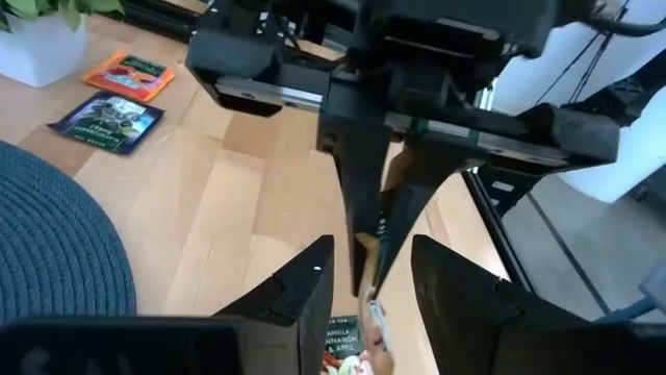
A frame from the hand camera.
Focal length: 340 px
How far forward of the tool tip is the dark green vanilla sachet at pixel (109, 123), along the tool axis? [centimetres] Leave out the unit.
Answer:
20.9
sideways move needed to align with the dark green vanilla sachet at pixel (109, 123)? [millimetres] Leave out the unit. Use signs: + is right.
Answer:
-217
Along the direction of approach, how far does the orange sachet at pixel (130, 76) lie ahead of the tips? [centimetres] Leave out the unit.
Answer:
28.4
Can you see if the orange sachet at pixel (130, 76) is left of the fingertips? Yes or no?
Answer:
yes
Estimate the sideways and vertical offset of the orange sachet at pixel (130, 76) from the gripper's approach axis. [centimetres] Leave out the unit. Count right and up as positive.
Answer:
(-23.4, 4.9)
